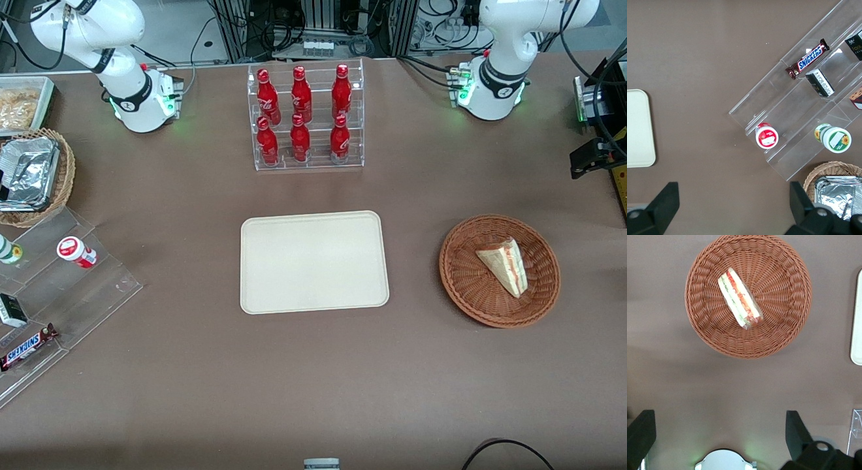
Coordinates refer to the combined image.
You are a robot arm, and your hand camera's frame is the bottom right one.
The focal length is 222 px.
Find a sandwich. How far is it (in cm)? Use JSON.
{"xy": [740, 299], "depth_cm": 46.9}
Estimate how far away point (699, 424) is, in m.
0.68
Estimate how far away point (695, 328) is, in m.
0.54
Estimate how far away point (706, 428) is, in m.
0.69
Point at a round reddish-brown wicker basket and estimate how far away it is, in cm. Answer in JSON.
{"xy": [783, 322], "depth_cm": 56.3}
